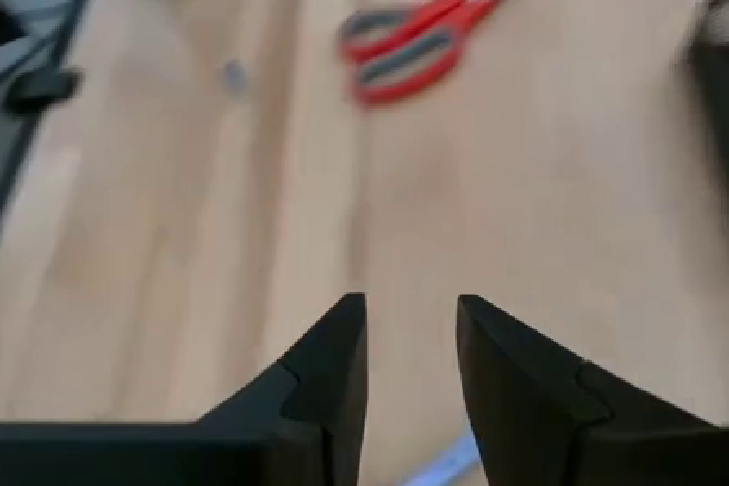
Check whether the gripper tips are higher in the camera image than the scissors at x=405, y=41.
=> no
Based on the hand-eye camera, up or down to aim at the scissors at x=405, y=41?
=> up
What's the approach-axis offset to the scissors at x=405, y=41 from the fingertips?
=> approx. 23.1 centimetres
